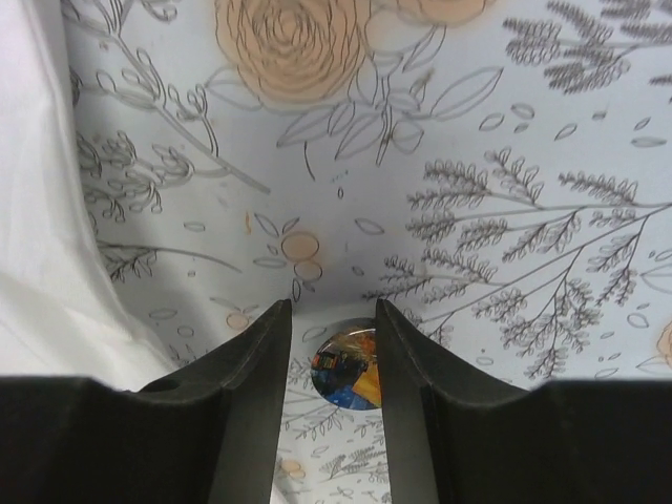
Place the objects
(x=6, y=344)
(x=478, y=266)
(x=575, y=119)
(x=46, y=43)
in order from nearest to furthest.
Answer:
(x=46, y=43), (x=575, y=119), (x=478, y=266), (x=6, y=344)

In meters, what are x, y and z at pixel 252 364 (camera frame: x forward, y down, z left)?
(0.087, 0.023, 0.018)

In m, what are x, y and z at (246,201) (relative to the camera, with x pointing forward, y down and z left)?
(0.131, -0.018, 0.029)

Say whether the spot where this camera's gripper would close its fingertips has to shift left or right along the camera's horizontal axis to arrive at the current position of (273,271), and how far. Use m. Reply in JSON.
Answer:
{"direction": "left", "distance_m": 0.021}

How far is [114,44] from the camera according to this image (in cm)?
10.8

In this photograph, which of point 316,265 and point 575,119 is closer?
point 575,119

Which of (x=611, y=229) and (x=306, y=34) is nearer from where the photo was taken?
(x=306, y=34)

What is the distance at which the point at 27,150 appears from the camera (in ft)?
0.322

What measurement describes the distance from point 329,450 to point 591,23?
0.193 meters

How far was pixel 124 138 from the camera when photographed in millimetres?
121

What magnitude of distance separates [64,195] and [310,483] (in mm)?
184

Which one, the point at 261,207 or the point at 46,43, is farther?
the point at 261,207

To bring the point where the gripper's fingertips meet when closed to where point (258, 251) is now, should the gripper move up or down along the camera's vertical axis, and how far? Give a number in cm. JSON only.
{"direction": "up", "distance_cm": 2.1}

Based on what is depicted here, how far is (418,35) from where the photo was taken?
0.104m

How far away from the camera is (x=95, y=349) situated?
0.534 ft

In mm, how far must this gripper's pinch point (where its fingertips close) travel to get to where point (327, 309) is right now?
4

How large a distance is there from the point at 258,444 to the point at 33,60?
99 mm

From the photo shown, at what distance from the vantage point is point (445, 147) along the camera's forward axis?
4.68 inches

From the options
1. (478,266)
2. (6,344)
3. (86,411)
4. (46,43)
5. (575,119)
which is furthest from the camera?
(6,344)

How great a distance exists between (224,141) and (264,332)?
0.057 meters

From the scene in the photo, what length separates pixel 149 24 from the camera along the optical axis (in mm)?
105

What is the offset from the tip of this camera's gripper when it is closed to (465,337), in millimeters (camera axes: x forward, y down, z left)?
(8, 12, -51)

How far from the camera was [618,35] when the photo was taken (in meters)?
0.102

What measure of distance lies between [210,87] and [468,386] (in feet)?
0.325

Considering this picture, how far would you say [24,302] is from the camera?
0.451 ft

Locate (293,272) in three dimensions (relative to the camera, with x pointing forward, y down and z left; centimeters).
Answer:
(14.4, 0.6, 1.5)

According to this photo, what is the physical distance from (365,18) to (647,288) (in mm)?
130
